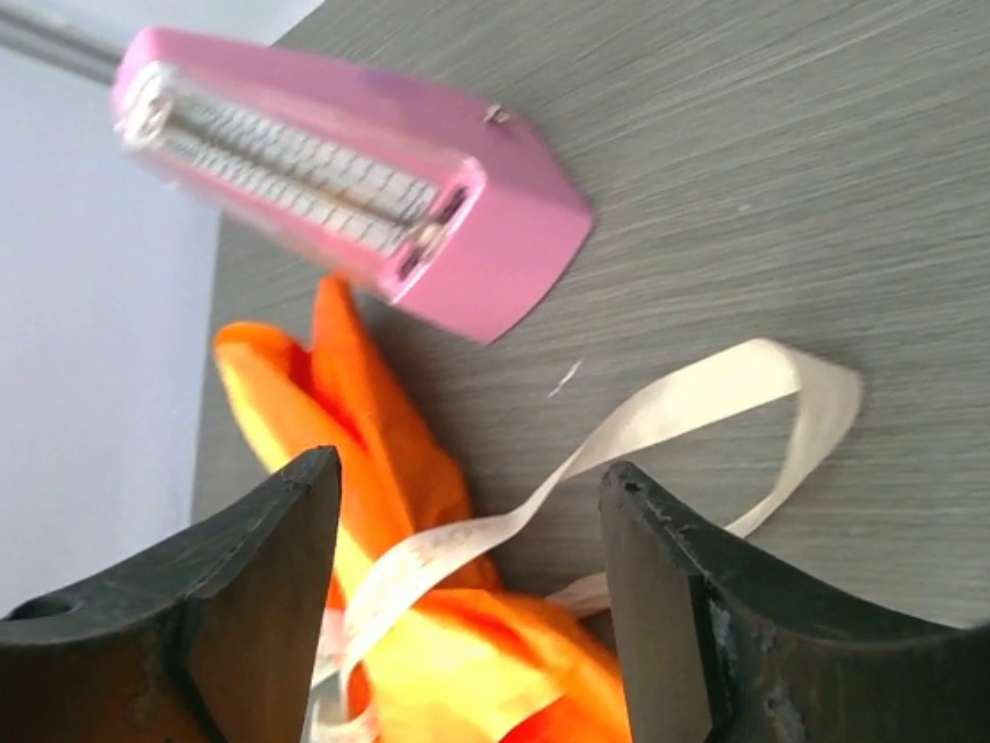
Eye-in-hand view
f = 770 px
The limp cream ribbon near column 757, row 373, when compared with the orange paper near column 485, row 679 in the photo, sits on the right.
Along the image's vertical axis, the limp cream ribbon near column 757, row 373 is displaced from the orange paper near column 485, row 679 in this direction: up.
